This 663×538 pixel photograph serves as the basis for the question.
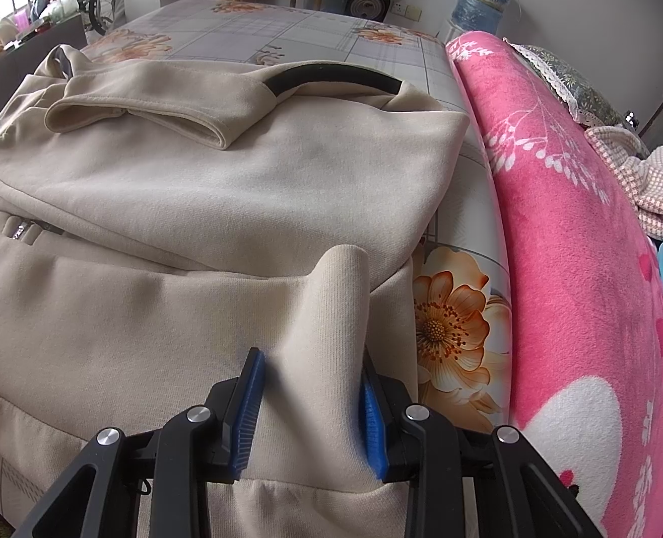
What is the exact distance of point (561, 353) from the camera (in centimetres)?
13.7

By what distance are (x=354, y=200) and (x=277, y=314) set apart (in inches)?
2.83

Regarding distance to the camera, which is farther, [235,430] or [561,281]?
[561,281]

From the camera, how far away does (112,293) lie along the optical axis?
11.6 cm

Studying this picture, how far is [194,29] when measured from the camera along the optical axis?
1.047 feet

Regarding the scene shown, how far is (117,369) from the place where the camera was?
10.3cm

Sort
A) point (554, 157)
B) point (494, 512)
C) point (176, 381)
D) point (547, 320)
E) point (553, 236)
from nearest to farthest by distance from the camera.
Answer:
point (494, 512) → point (176, 381) → point (547, 320) → point (553, 236) → point (554, 157)

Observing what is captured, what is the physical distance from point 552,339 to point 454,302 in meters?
0.072

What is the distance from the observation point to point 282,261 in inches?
5.16

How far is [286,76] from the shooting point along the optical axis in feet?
0.610

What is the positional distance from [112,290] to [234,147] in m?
0.108

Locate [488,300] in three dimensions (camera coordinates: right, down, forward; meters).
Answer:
(0.086, 0.016, 0.152)

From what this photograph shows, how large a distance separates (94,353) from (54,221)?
0.083 m

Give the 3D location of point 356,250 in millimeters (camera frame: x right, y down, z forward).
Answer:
(10, -7, 117)

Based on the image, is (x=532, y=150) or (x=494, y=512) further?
(x=532, y=150)

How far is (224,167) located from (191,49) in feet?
0.867

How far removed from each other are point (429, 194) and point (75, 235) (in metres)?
0.200

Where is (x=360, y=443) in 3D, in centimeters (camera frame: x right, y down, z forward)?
(1.1, 5.6, 8.9)

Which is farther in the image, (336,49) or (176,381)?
(336,49)

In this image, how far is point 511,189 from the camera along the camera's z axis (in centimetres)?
23.3

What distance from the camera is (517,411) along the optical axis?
0.135 meters

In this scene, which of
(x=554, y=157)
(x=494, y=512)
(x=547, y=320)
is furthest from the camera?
(x=554, y=157)

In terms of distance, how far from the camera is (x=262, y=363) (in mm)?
108
